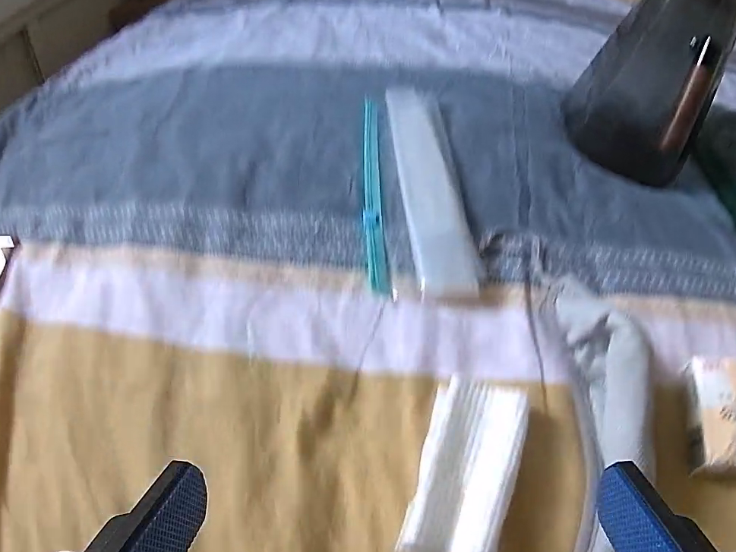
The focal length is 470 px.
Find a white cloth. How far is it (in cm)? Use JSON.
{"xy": [480, 423], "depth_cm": 23.8}
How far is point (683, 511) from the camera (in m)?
0.217
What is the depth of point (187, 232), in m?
0.320
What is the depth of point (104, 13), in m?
1.152
